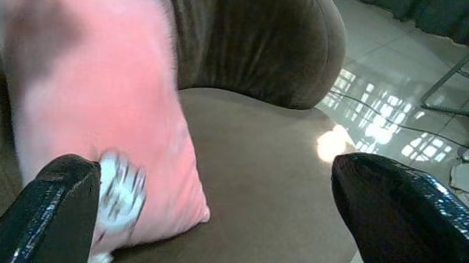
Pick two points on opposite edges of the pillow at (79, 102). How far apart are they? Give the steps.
True span ≈ 19.3 cm
Opposite edges: (12, 115), (175, 84)
Apparent span = √((175 - 12)² + (115 - 84)²) = 166 px
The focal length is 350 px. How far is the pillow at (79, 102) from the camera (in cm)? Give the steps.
Depth = focal length · true span / apparent span = 350 · 19.3 / 166 = 40.7 cm
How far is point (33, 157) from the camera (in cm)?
35.4
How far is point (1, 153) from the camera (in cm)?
37.5
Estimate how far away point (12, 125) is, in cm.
38.2
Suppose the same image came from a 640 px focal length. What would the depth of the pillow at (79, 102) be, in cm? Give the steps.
Depth = focal length · true span / apparent span = 640 · 19.3 / 166 = 74.4 cm
